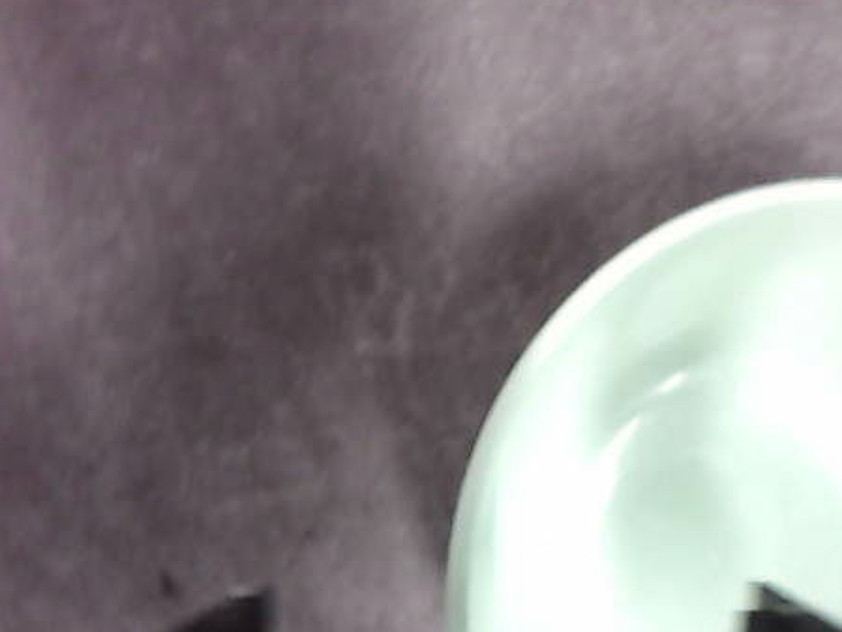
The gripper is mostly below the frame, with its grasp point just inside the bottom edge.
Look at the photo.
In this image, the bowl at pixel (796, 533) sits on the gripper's right.
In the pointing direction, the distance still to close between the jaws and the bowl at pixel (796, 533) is 5.7 cm.
